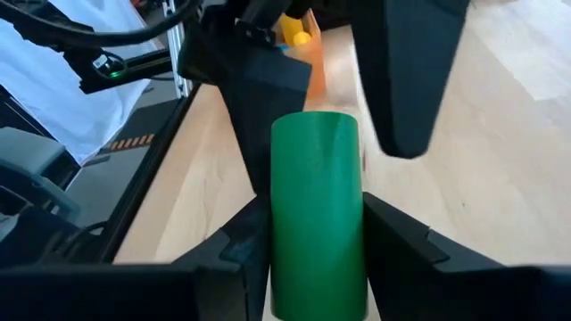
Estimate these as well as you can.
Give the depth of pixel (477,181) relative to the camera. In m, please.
0.206

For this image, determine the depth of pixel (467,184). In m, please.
0.207

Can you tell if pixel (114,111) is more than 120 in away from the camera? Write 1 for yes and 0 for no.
0

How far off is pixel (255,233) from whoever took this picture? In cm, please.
7.4

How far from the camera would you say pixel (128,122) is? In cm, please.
206.7

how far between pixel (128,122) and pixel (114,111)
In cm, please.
19.8

